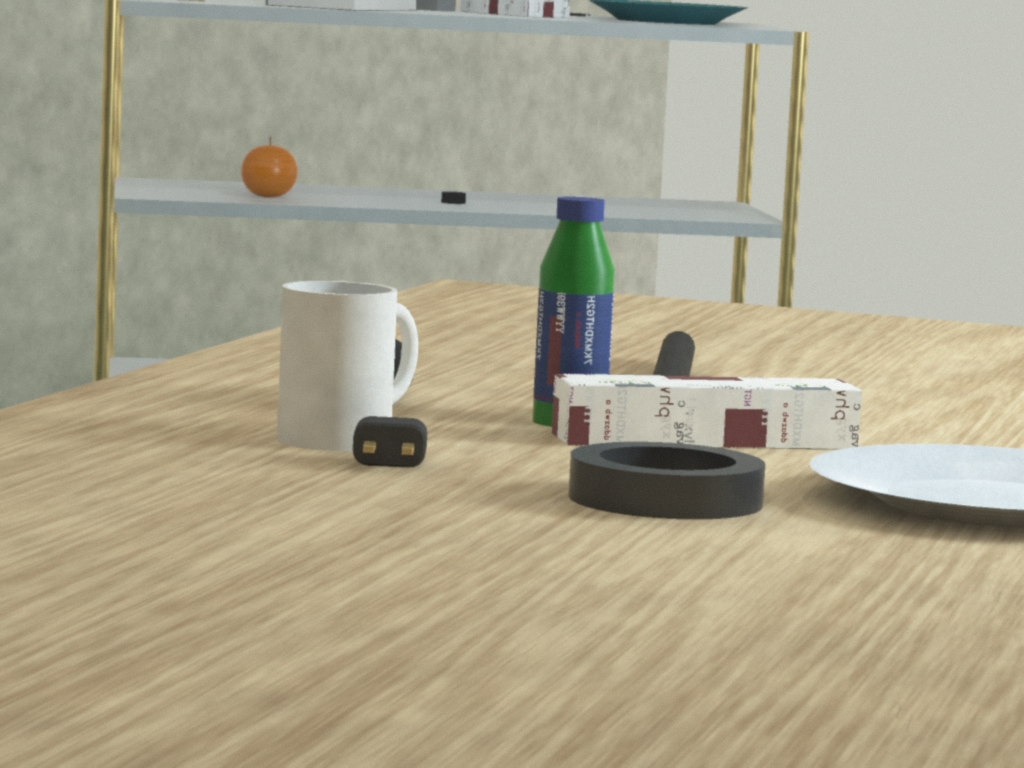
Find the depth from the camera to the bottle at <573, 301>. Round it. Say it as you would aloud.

six feet

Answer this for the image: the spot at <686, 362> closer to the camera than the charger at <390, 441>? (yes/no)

no

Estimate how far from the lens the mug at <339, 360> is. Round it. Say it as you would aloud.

six feet

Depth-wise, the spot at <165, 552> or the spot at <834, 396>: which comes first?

the spot at <165, 552>

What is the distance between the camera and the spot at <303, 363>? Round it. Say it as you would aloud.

six feet

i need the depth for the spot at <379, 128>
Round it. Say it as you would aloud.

twenty-two feet

